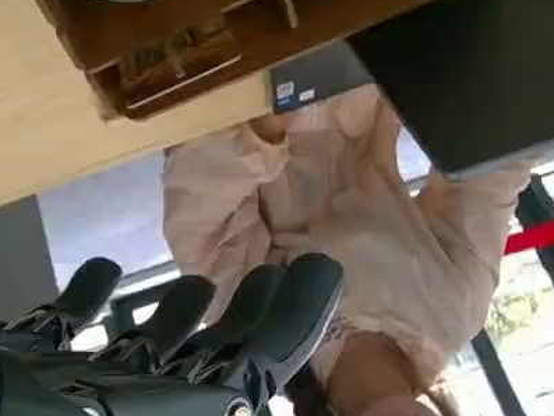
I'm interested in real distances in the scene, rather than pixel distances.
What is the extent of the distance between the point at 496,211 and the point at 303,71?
0.412 metres

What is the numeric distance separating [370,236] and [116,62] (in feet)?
2.115

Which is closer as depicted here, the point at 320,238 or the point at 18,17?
the point at 18,17

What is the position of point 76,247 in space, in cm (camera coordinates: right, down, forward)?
(-91.0, 17.9, 263.2)

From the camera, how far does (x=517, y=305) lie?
3.258 meters

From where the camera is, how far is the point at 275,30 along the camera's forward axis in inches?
12.21

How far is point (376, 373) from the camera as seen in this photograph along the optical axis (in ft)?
2.727

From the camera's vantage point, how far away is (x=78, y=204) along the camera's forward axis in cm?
230.7

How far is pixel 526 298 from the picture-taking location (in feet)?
10.750

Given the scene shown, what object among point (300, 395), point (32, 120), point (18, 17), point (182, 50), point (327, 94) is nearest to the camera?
point (182, 50)

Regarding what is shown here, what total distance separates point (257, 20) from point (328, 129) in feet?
2.086

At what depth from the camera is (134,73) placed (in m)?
0.282

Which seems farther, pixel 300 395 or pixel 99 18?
pixel 300 395

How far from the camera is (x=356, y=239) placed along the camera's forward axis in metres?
0.887

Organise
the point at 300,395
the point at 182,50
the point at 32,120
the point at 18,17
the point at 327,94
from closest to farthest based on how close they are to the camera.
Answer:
the point at 182,50
the point at 18,17
the point at 32,120
the point at 327,94
the point at 300,395

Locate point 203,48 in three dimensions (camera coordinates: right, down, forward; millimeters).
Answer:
(-34, -72, 273)

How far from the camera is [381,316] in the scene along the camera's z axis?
85.2cm

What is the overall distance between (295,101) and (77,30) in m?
0.357

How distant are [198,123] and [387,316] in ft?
1.317

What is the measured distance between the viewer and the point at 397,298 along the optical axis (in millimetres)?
862

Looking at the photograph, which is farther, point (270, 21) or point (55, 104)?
point (55, 104)

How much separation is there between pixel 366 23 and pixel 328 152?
0.661 metres

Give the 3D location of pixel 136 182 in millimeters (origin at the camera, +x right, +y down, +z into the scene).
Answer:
(-564, -103, 2355)
